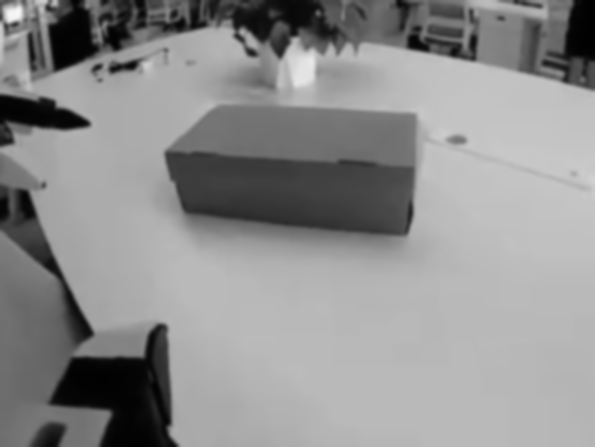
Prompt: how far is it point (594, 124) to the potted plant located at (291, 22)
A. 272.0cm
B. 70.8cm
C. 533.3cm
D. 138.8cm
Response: B. 70.8cm

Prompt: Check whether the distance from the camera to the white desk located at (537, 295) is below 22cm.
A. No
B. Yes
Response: A. No

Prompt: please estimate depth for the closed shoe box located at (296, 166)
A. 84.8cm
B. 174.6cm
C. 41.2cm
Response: C. 41.2cm

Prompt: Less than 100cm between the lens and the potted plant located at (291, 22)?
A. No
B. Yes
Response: B. Yes

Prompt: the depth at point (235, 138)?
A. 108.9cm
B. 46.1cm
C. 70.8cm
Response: B. 46.1cm

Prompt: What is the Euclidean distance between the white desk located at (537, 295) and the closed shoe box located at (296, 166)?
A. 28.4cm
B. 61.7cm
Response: A. 28.4cm

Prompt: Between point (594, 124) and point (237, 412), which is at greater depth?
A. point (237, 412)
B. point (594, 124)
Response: B. point (594, 124)

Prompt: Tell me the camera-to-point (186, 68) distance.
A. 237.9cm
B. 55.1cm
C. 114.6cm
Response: C. 114.6cm

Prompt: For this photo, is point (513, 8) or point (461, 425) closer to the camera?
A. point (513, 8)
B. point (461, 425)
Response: B. point (461, 425)

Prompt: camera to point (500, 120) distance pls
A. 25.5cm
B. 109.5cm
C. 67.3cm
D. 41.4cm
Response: C. 67.3cm

